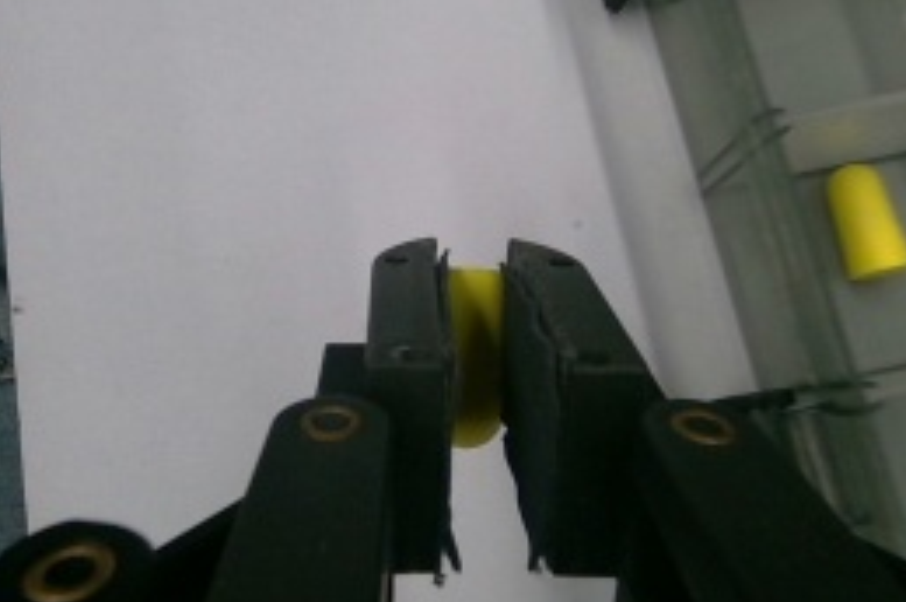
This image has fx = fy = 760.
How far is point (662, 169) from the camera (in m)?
0.176
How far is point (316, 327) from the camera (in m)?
0.170
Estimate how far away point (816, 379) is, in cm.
13.1
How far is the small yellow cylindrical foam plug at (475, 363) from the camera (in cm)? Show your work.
True size ≈ 2.1 cm
Opposite edges: (475, 267), (475, 446)
Size in the image = 446 - 267 = 179 px
Distance = focal length × true size / size in the image = 760 × 2.1 / 179 = 8.9 cm
